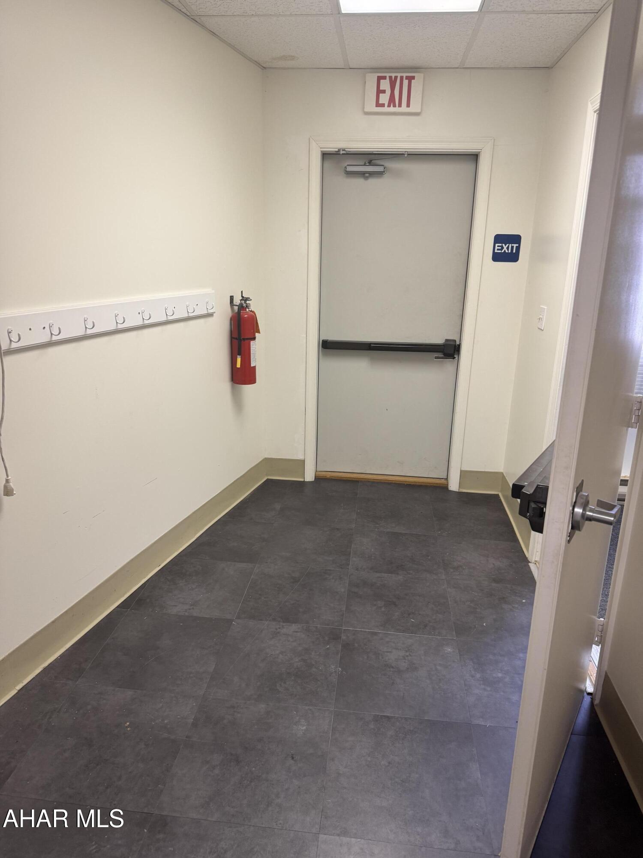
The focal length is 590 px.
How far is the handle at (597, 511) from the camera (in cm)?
108.6
